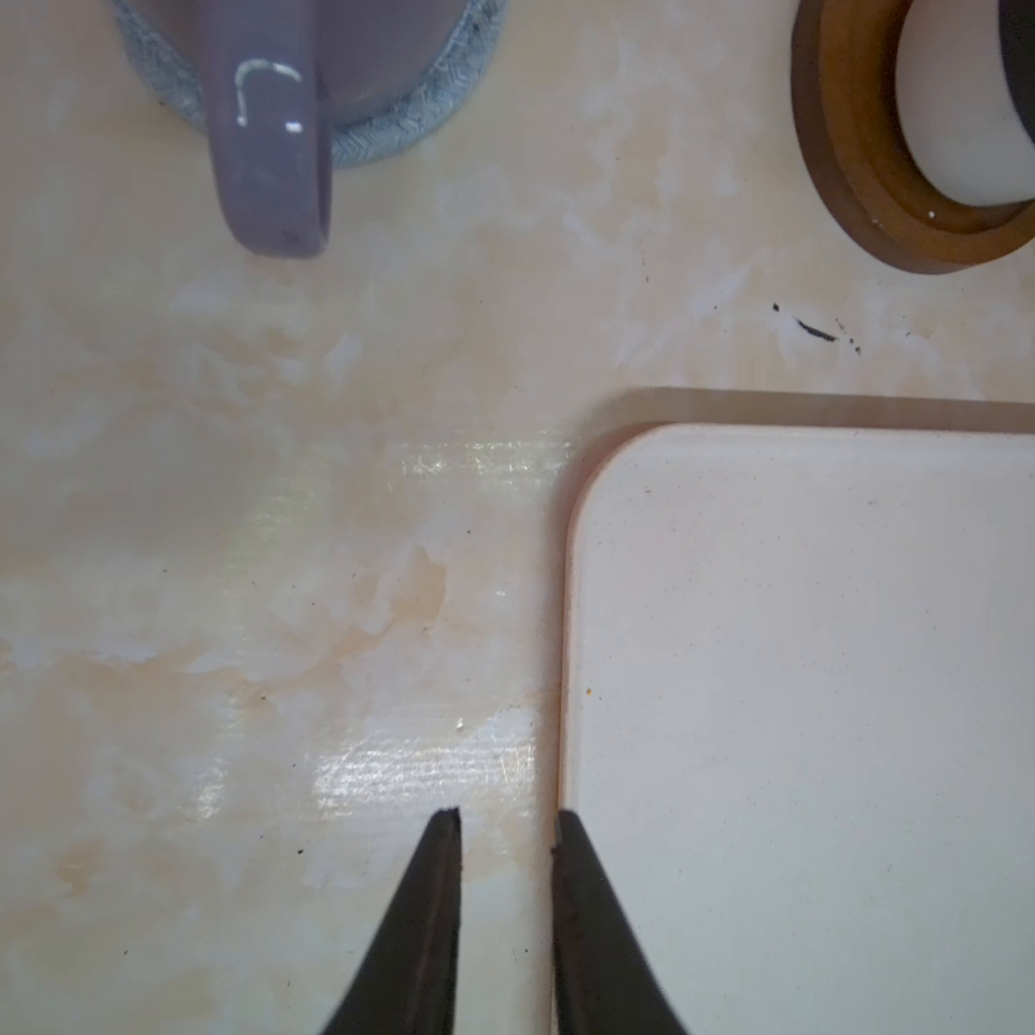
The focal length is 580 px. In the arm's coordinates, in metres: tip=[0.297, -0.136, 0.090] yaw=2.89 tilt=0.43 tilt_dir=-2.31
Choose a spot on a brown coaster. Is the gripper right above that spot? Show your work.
Brown coaster: at (846, 179)
Going straight down, the gripper lands at: (441, 665)
Error right in the image ≈ 0.122 m
Error up in the image ≈ 0.136 m
Image right, in the arm's axes = (cos(yaw), sin(yaw)) = (cos(2.89), sin(2.89)) = (-0.969, 0.249)
Image up, in the arm's axes = (-sin(yaw), cos(yaw)) = (-0.249, -0.969)
Move = error right × image right + error up × image up = 0.122 × (-0.969, 0.249) + 0.136 × (-0.249, -0.969) = (-0.152, -0.101) m
New position = tip + move = (0.297, -0.136) + (-0.152, -0.101) = (0.145, -0.237) m
Distance to move = √((-0.152)² + (-0.101)²) = 0.182 m
Lined up (within 0.02 m)? 0.182 ≥ 0.02, so no
